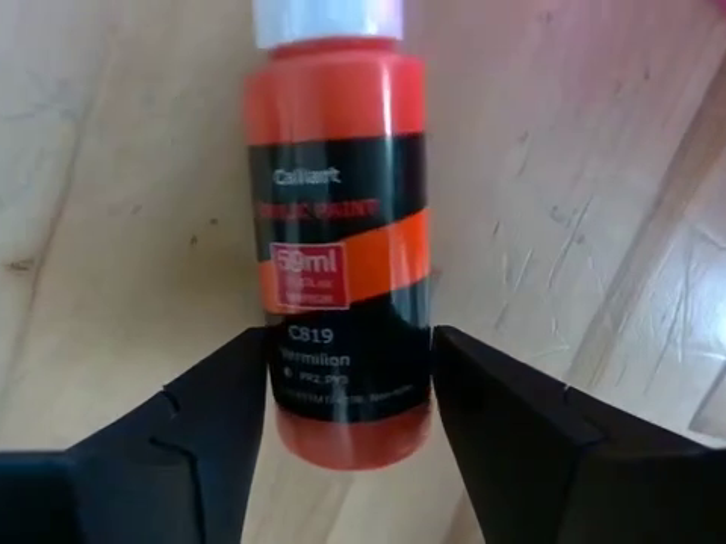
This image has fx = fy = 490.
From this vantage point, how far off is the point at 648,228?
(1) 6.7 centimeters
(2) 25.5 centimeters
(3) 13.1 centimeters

3

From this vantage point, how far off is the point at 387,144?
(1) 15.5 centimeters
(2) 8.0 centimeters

2

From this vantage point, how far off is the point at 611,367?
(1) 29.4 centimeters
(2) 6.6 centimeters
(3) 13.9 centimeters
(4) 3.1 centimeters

3

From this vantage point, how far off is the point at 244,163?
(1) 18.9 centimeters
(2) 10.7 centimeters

2

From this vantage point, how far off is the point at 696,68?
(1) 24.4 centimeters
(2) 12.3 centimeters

2

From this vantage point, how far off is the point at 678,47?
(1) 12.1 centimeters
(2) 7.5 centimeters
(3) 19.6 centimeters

1

